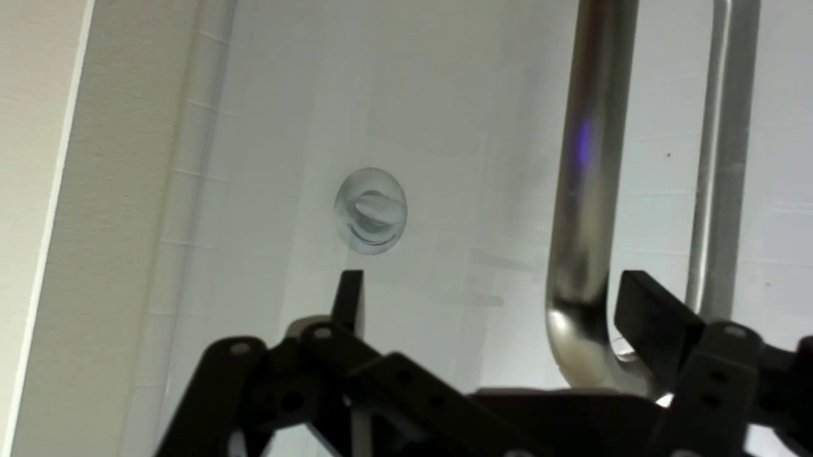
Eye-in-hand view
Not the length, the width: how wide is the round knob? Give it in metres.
Roughly 0.148 m
